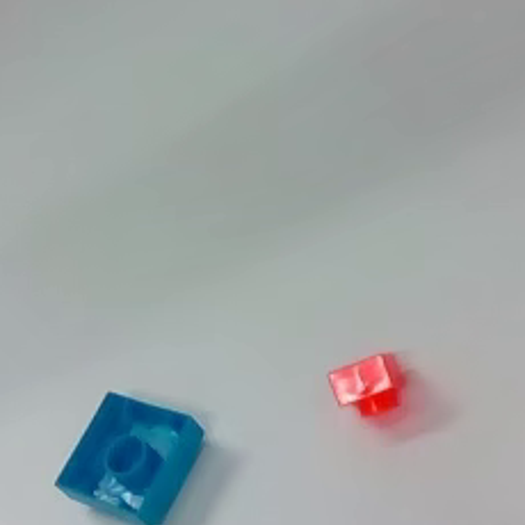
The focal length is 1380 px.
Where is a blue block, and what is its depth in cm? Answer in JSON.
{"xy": [128, 464], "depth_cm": 38.3}
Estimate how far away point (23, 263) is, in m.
0.464
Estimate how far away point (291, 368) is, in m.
0.381
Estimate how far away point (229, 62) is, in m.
0.470
